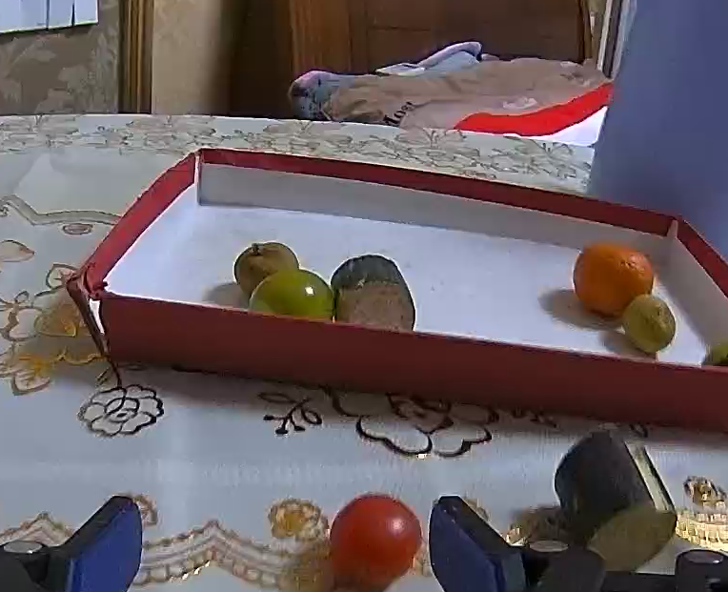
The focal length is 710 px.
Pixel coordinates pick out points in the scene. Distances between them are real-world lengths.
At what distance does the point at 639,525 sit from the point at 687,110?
1.142ft

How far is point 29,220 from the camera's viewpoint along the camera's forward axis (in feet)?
1.270

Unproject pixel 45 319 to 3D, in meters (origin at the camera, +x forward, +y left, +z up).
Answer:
(0.300, 0.143, -0.010)

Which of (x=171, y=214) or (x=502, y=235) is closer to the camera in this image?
(x=171, y=214)

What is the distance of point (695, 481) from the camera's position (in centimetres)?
25.9

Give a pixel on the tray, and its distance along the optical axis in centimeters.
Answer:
(390,364), 27.2 centimeters

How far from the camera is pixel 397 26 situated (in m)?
1.520

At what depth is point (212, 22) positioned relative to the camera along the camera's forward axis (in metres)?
1.214

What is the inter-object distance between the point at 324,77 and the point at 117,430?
109.8 cm

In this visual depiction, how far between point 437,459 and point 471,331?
98mm

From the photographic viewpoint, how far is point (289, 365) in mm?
274

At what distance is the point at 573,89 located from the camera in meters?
1.721

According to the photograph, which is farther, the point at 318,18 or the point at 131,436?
the point at 318,18

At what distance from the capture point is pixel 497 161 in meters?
0.633

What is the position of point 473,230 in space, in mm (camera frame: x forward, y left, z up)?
(448, -69, 42)

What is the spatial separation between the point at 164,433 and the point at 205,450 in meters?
0.017

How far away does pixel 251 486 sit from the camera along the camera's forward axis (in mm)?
228

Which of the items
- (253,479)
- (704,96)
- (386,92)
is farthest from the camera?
(386,92)
